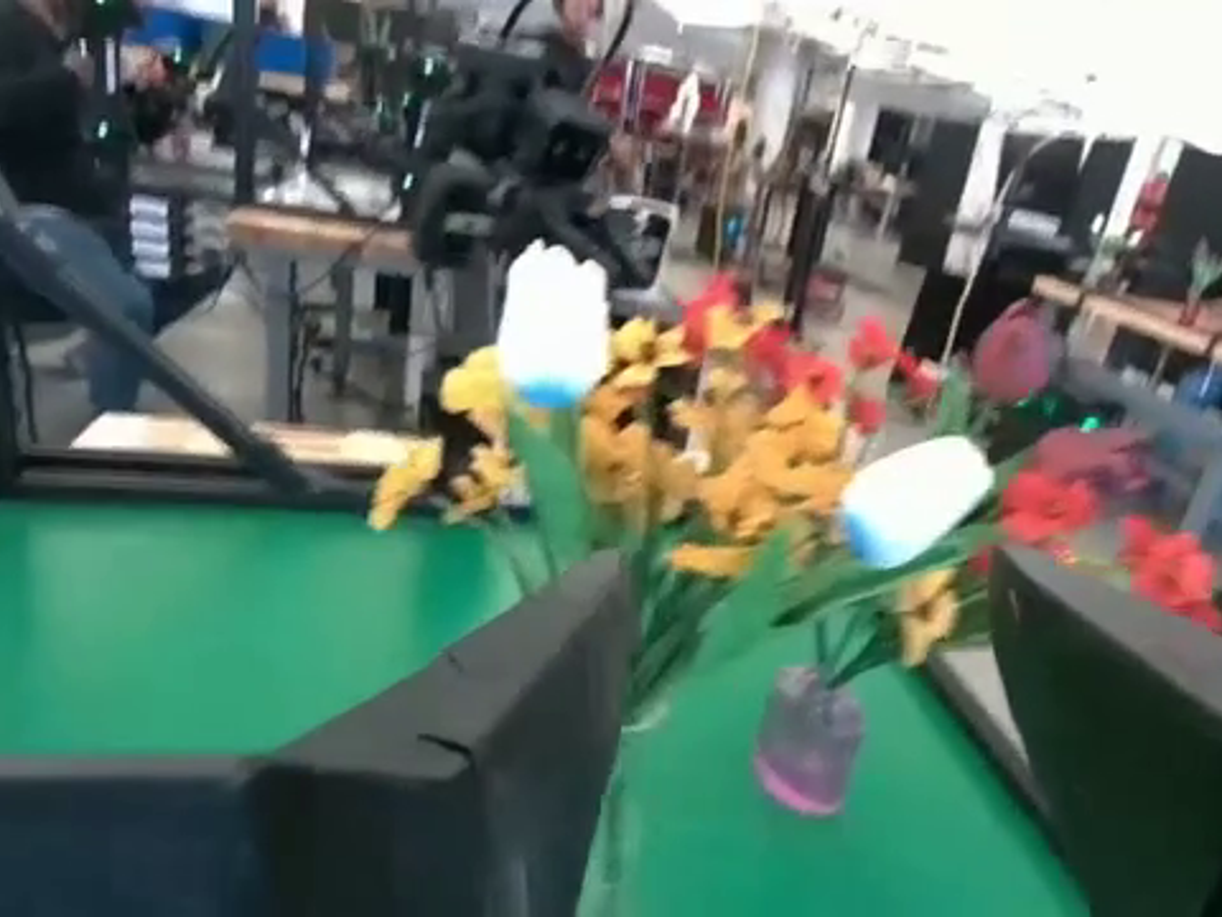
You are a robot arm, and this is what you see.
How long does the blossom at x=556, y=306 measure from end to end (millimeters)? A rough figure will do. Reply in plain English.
Around 50 mm, longest side.
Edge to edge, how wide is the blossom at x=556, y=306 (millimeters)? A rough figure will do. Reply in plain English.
34 mm wide.
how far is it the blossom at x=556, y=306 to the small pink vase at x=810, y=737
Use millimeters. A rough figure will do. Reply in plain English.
353 mm
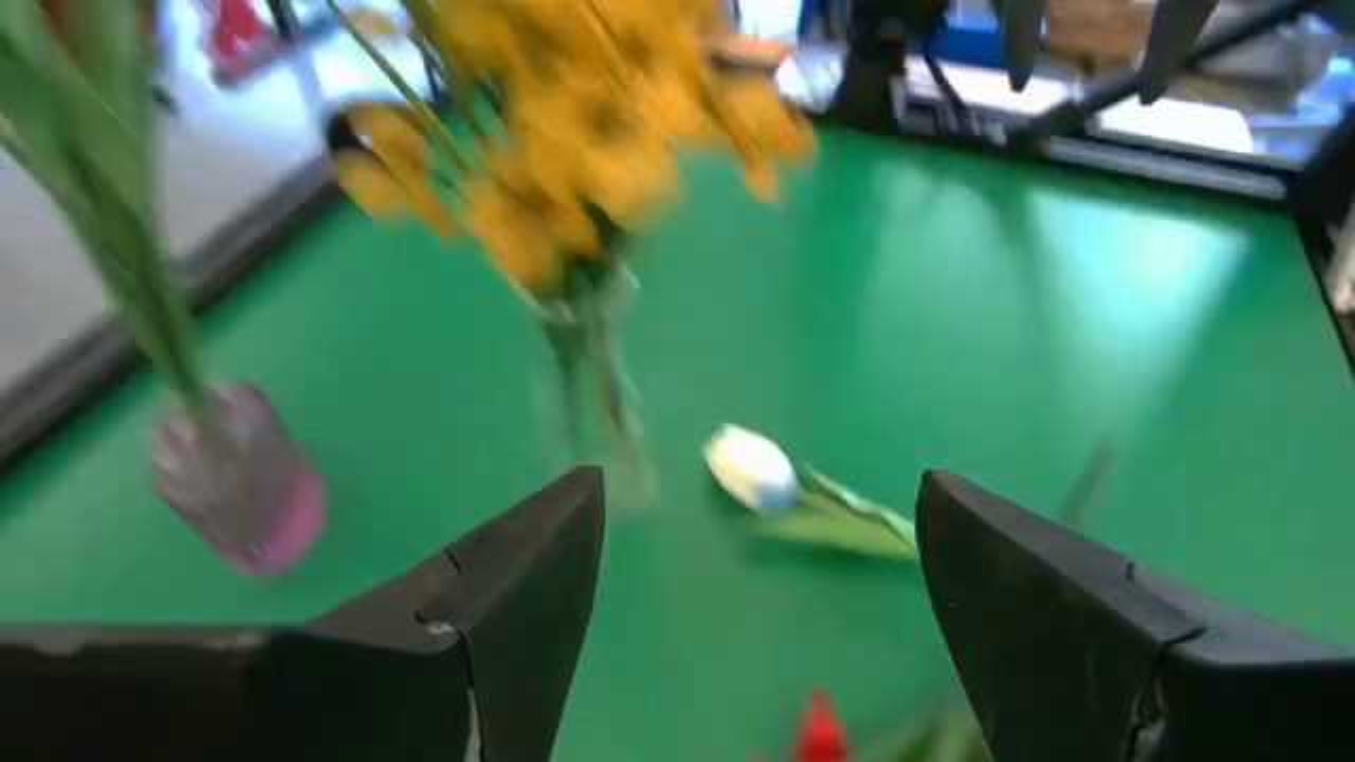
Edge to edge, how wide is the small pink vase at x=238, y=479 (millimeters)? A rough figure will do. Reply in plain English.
61 mm wide.
